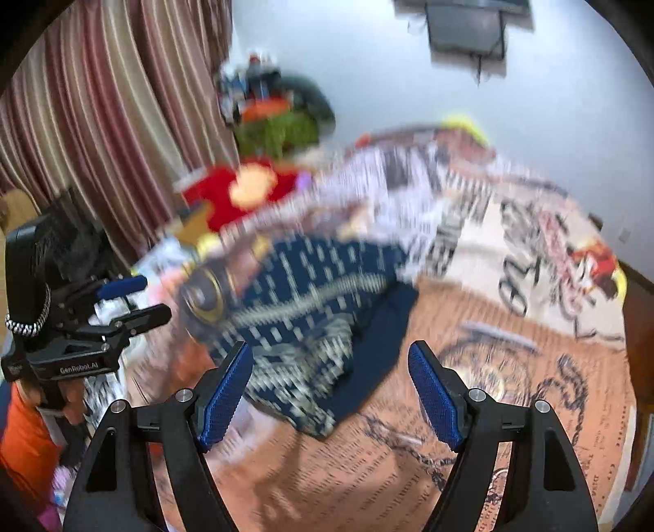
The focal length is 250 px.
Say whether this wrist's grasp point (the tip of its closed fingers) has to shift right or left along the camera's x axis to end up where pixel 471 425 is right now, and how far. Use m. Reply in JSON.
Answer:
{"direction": "right", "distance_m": 0.044}

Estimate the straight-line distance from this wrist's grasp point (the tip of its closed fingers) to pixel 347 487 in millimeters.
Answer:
137

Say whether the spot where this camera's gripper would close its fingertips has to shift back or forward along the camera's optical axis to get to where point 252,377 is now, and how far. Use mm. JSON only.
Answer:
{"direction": "forward", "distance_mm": 99}

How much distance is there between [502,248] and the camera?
1.045 feet

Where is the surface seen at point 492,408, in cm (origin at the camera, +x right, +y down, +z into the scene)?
(5.5, 4.5, 6.3)

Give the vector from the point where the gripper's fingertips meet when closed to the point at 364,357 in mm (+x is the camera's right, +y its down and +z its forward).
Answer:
(38, 54, 138)

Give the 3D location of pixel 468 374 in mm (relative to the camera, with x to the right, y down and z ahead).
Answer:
(155, 110, 234)

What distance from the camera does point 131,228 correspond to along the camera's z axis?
1.273 meters

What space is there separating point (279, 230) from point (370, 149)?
1.287 ft

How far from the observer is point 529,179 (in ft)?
1.557

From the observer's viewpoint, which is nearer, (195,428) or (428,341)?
(195,428)

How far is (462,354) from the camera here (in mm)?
255

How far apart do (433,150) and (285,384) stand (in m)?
0.664

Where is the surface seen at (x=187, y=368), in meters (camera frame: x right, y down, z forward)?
(-0.225, 0.146, 0.333)

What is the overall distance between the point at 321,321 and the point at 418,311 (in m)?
0.144

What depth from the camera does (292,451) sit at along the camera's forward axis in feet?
0.620

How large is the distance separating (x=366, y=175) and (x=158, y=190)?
1398 millimetres

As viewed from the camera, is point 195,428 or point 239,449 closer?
point 195,428

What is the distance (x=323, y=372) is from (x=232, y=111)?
1799 millimetres

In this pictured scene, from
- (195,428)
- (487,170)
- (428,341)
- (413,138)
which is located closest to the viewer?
(195,428)

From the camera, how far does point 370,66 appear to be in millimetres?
1097

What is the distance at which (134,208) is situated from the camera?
3.872 ft

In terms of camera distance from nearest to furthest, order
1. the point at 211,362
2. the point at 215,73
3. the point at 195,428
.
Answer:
the point at 195,428 → the point at 211,362 → the point at 215,73

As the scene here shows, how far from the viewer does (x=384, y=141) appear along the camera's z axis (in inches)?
25.88

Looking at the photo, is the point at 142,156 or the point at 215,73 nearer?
the point at 142,156

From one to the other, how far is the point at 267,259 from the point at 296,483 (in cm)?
28.2

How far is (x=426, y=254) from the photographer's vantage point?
1.255ft
